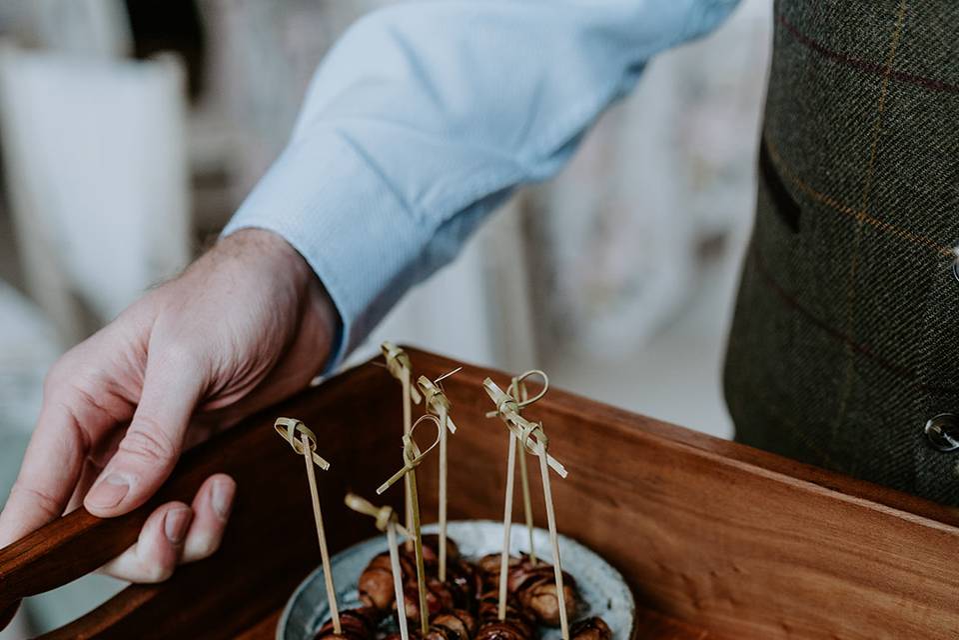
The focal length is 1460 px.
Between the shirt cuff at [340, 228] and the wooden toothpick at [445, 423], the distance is 172 millimeters.
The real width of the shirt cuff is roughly 84 millimeters.
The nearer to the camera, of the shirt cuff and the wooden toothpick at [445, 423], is the wooden toothpick.
